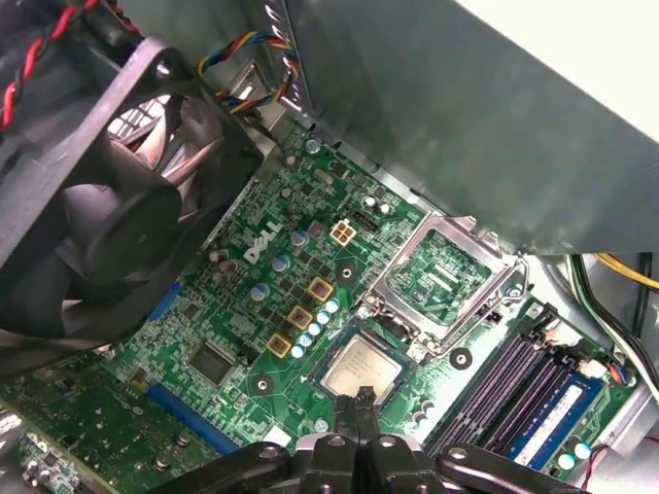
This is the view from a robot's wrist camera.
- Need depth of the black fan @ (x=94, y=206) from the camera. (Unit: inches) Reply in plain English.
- The distance from the camera to the black fan @ (x=94, y=206) is 4.2 inches.
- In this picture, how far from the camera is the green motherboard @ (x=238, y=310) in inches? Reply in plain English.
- The green motherboard @ (x=238, y=310) appears at a camera distance of 8.7 inches.
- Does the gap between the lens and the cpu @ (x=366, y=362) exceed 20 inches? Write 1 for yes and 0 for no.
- 0
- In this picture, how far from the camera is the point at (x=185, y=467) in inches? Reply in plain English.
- In this image, the depth of the point at (x=185, y=467) is roughly 7.1 inches.
